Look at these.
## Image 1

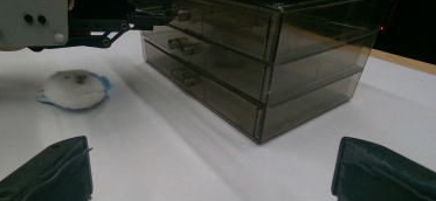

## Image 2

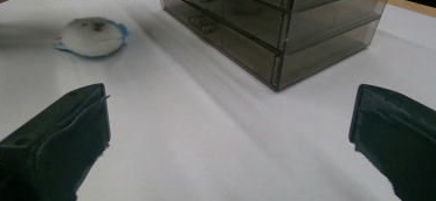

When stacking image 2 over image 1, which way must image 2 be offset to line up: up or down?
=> Down.
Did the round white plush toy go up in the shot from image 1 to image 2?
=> Yes.
